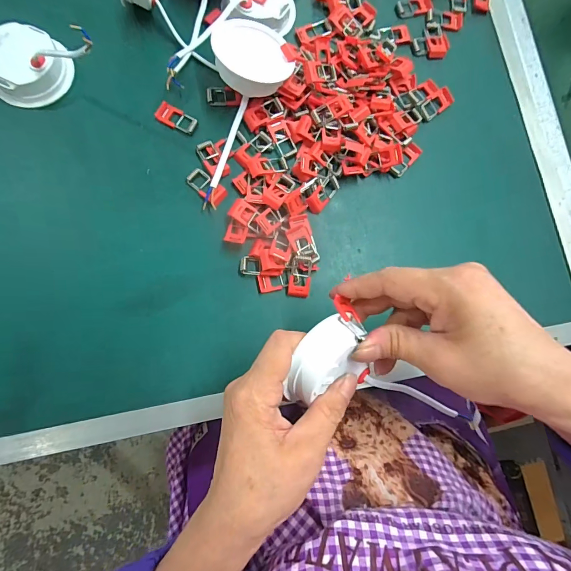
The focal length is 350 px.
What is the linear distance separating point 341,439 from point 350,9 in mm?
414

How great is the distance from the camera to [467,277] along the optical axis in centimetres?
18.8

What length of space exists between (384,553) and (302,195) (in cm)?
26.6

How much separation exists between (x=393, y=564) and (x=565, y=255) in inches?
12.33

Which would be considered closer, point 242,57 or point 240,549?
point 240,549

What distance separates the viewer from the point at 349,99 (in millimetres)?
324

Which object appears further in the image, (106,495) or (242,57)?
(106,495)

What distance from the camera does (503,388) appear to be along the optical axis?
0.18 metres

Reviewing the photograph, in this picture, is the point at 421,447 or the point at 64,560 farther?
the point at 64,560

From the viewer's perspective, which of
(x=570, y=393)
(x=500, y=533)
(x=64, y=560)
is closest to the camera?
(x=570, y=393)

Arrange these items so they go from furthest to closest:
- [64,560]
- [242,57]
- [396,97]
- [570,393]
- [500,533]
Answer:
[64,560] > [396,97] > [242,57] > [500,533] > [570,393]

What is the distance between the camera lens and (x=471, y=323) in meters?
0.18

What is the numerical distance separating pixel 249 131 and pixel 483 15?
0.29 metres

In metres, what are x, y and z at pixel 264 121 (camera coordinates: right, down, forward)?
(-0.019, -0.150, 0.318)

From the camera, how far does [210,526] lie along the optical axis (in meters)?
0.20

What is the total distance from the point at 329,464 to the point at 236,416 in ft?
0.45

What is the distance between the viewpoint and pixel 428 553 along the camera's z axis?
0.20 meters

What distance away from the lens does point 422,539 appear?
207 millimetres

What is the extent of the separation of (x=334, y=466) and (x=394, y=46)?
399 mm

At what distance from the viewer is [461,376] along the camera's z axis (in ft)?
0.62

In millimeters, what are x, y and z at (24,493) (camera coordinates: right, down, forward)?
(-709, 565, 947)

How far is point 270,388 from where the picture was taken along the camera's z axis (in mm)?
202

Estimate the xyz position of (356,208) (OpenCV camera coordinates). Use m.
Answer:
(0.067, -0.073, 0.331)
